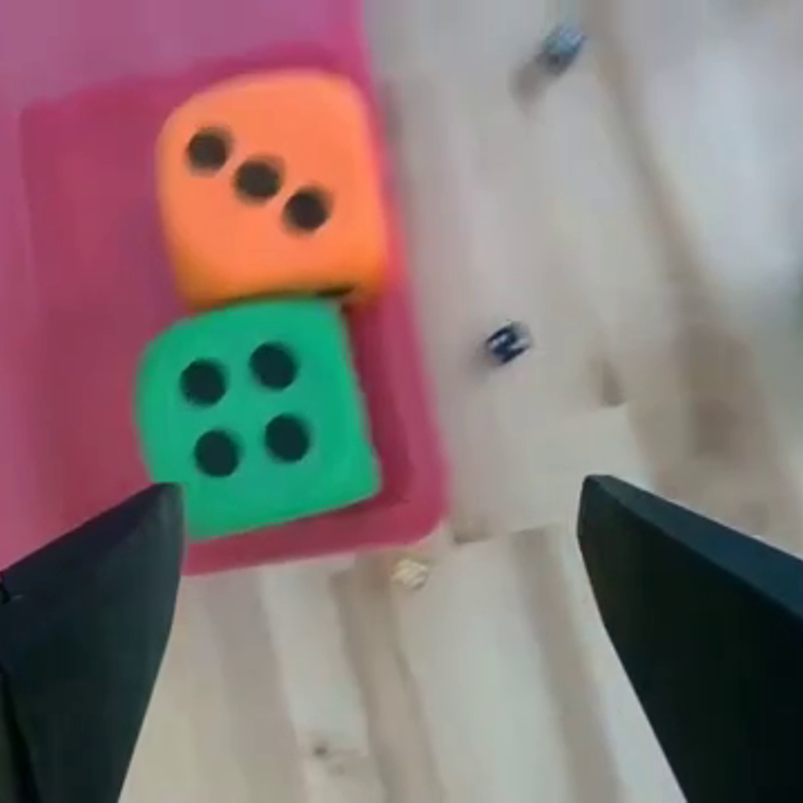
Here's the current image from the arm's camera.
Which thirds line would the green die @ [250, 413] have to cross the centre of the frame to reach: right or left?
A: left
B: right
B
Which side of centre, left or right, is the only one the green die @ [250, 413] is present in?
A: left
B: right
A
